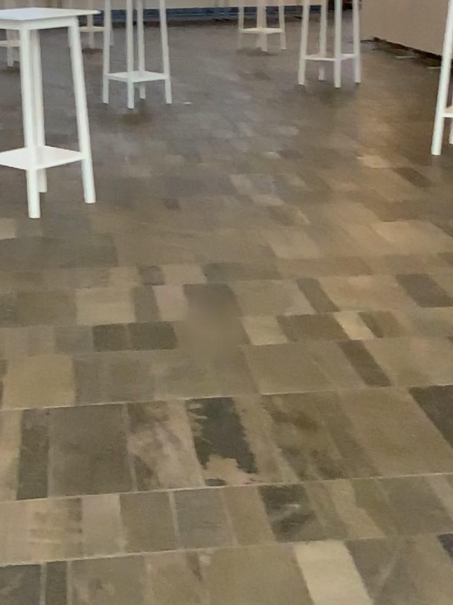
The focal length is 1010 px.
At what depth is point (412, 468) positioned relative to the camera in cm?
320

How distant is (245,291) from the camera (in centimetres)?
468

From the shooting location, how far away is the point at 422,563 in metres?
2.75

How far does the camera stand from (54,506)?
297 centimetres

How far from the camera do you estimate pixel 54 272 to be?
4900mm

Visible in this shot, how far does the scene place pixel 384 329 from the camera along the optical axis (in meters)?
4.27

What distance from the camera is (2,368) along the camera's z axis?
153 inches

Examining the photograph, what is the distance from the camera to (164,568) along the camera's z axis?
2703 mm

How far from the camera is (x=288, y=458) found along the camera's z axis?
10.7ft
